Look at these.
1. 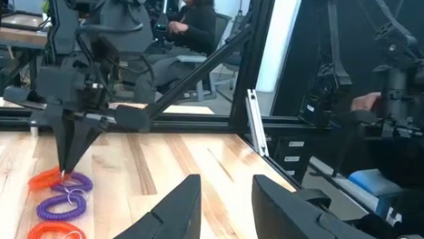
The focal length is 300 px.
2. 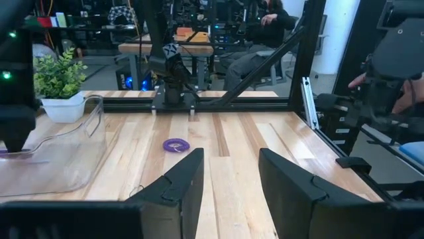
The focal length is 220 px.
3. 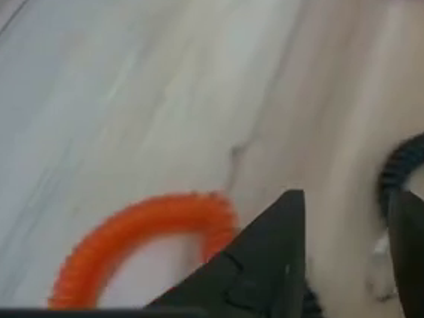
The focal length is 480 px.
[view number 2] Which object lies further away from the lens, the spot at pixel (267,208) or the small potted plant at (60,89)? small potted plant at (60,89)
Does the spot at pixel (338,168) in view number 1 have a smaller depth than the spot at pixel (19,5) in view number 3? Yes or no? No
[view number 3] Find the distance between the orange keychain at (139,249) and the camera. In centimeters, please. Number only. 15.2
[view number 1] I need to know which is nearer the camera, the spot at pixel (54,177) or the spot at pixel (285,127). spot at pixel (54,177)
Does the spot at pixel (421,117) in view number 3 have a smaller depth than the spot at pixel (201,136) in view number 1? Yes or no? Yes
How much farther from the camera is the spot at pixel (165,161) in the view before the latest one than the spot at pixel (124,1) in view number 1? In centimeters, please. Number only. 8.3
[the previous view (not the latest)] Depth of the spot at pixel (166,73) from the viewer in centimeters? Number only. 55.0
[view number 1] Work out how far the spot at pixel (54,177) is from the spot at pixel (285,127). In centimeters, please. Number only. 52.1
